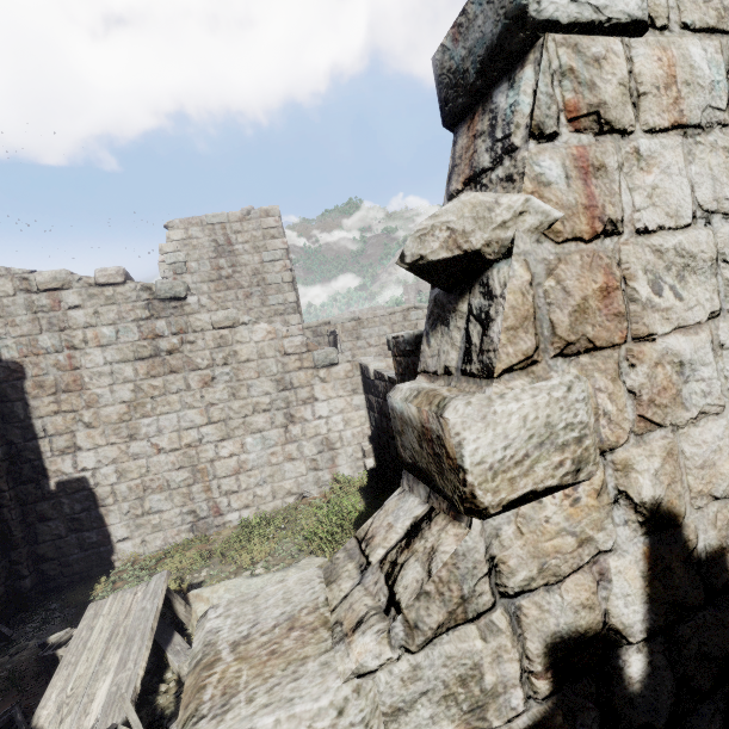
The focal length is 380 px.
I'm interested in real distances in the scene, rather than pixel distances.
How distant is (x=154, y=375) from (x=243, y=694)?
944cm

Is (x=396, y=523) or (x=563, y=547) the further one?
(x=396, y=523)

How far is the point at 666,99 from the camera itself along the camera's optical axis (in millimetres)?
1841

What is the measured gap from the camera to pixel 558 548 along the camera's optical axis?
166 centimetres

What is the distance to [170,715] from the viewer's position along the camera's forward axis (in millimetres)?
4742

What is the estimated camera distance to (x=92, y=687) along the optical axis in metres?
4.82

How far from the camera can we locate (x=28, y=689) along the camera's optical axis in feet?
19.2

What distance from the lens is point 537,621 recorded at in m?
1.62

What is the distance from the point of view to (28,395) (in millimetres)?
8799

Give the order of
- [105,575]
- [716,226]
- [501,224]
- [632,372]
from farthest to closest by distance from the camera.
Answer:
[105,575]
[716,226]
[632,372]
[501,224]

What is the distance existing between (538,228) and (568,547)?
1381mm

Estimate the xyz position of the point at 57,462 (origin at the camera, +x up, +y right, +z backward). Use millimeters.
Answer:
(-2273, -7145, -8946)

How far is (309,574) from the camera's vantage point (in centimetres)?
203

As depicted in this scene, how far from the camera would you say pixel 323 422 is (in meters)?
10.7

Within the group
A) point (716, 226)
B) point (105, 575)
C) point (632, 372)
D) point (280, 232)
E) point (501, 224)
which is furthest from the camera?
point (280, 232)

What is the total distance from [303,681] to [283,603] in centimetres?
47

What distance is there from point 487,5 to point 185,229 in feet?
48.6

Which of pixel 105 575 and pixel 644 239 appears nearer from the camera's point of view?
pixel 644 239

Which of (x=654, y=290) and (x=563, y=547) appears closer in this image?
(x=563, y=547)

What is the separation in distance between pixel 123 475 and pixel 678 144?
11.1 meters

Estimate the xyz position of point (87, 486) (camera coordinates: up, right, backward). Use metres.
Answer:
(-2.88, -6.57, -9.11)

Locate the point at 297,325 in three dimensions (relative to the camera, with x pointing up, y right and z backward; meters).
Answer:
(1.55, -2.61, -14.95)

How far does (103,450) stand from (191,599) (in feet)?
15.4
